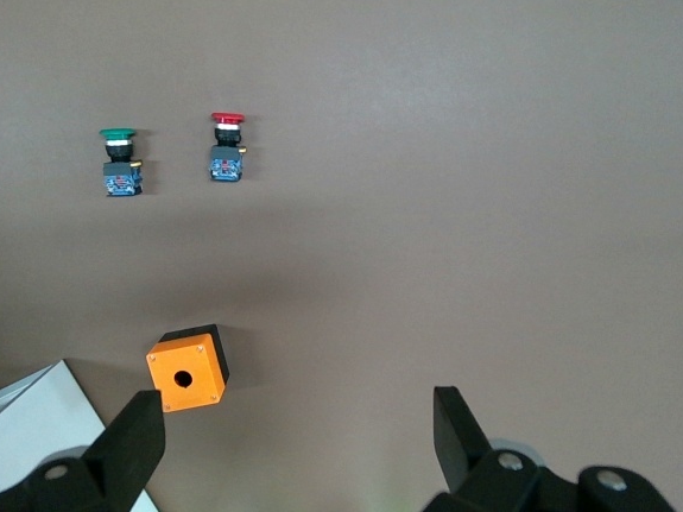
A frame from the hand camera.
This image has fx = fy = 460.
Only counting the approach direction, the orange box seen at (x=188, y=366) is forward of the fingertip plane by 14.3 in.
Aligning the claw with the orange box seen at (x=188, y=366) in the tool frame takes 6.0 in left and 5.7 in down.
